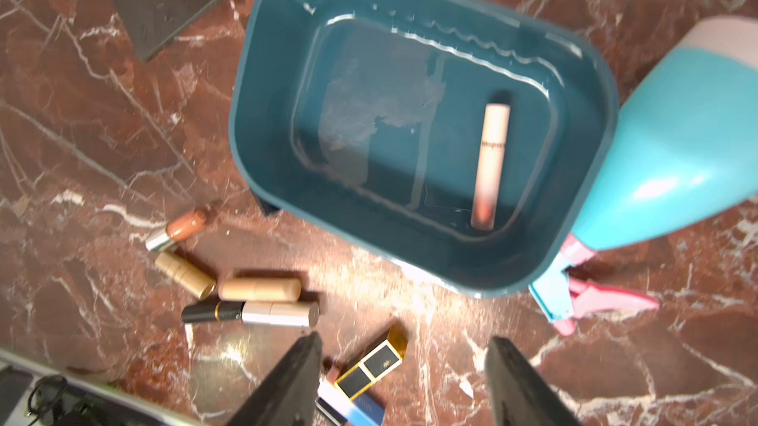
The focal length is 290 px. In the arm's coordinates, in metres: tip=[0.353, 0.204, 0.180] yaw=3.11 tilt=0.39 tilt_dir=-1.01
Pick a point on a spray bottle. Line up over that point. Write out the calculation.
Spray bottle: pixel (716, 135)
Going straight down, the gripper lands at: (445, 216)
Error right in the image ≈ 0.141 m
Error up in the image ≈ 0.066 m
Image right, in the arm's axes = (cos(yaw), sin(yaw)) = (cos(3.11), sin(3.11)) = (-1.000, 0.032)
Image up, in the arm's axes = (-sin(yaw), cos(yaw)) = (-0.032, -1.000)
Move = error right × image right + error up × image up = 0.141 × (-1.000, 0.032) + 0.066 × (-0.032, -1.000) = (-0.143, -0.061) m
Target = tip + move = (0.353, 0.204) + (-0.143, -0.061) = (0.210, 0.143) m
Distance to move = √((-0.143)² + (-0.061)²) = 0.155 m
Lined up already (within 0.02 m)? 0.155 ≥ 0.02, so no
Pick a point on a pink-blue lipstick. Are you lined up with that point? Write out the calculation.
Pink-blue lipstick: pixel (355, 409)
Going straight down, the gripper lands at: (445, 216)
Error right in the image ≈ -0.081 m
Error up in the image ≈ -0.186 m
Image right, in the arm's axes = (cos(yaw), sin(yaw)) = (cos(3.11), sin(3.11)) = (-1.000, 0.032)
Image up, in the arm's axes = (-sin(yaw), cos(yaw)) = (-0.032, -1.000)
Move = error right × image right + error up × image up = -0.081 × (-1.000, 0.032) + (-0.186) × (-0.032, -1.000) = (0.087, 0.183) m
Target = tip + move = (0.353, 0.204) + (0.087, 0.183) = (0.440, 0.387) m
Distance to move = √(0.087² + 0.183²) = 0.203 m
Lined up (within 0.02 m)? 0.203 ≥ 0.02, so no
